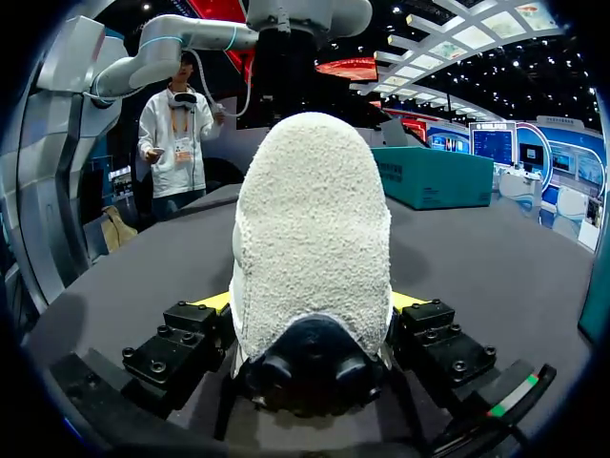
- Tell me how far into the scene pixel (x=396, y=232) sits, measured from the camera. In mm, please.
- roughly 298 mm
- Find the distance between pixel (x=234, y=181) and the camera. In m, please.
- roughly 2.561 m
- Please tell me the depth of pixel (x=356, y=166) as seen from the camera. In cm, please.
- roughly 7.1 cm
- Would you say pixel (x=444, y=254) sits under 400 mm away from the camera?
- yes
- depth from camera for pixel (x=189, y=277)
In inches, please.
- roughly 7.5 in
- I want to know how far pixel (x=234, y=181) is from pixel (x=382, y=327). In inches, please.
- roughly 108.4 in
